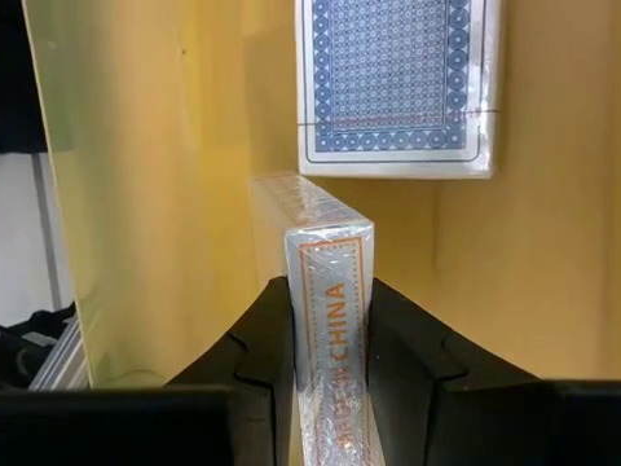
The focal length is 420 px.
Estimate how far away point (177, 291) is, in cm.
19.2
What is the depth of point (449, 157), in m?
0.115
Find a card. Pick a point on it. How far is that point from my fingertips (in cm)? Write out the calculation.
Where the fingertips would meet: at (334, 303), depth ≈ 10.9 cm
Card: at (397, 56), depth ≈ 11.6 cm
Forward = object depth - fingertip depth = 11.6 - 10.9 = 0.7 cm
Right of the fingertips ≈ 1.8 cm
Down from the fingertips ≈ -6.7 cm
Total distance = sqrt(forward^2 + right^2 + down^2) = sqrt(0.7^2 + 1.8^2 + (-6.7)^2) = 7.0 cm
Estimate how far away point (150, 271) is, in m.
0.185
